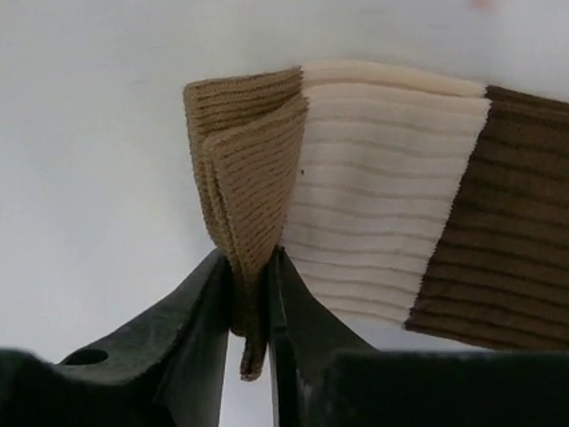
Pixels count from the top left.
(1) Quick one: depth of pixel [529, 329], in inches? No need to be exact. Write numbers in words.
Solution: Six inches.
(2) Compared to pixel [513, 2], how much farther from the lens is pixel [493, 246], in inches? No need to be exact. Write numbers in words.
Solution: One inch.
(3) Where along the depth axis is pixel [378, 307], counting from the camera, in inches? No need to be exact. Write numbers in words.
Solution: Six inches.
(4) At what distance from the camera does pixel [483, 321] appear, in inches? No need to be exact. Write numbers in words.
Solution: Six inches.
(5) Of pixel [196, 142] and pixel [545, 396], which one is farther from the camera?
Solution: Pixel [196, 142].
